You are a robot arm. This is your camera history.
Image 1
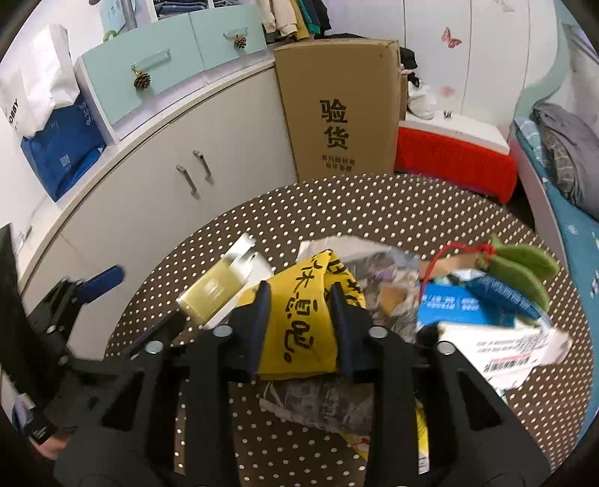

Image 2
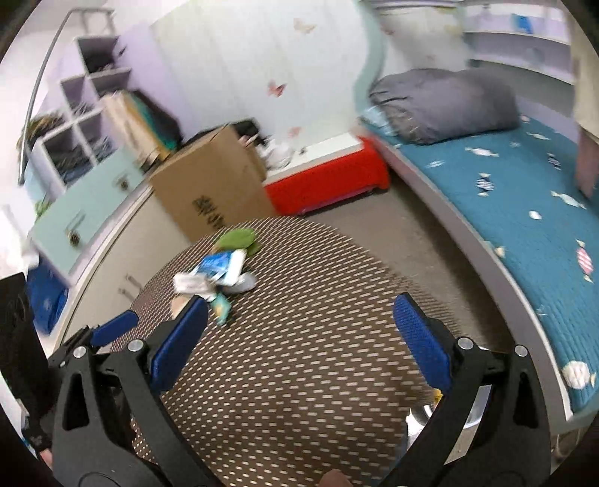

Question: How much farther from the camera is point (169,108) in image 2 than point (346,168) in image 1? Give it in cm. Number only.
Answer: 29

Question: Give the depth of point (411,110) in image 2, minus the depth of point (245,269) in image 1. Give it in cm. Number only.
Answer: 78

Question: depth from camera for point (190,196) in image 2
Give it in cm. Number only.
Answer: 105

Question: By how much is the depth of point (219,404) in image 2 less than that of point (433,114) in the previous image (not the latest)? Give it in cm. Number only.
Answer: 83

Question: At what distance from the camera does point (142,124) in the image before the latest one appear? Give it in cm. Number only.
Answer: 49

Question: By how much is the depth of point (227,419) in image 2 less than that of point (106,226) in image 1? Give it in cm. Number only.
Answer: 20

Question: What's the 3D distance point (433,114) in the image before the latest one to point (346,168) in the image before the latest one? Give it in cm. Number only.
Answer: 67

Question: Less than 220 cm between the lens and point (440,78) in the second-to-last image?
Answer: Yes

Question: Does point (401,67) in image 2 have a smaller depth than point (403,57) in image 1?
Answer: No

